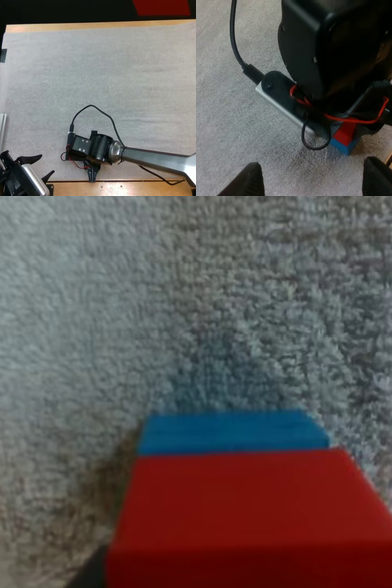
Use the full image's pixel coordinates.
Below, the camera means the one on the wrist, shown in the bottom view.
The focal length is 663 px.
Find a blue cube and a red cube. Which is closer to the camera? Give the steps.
Blue cube: at (233, 432), depth ≈ 13.9 cm
Red cube: at (260, 547), depth ≈ 8.3 cm
Compare the depths: 8.3 < 13.9
Closer: red cube
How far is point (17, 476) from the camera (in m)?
0.171
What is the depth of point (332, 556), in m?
0.083
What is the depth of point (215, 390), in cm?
17.1
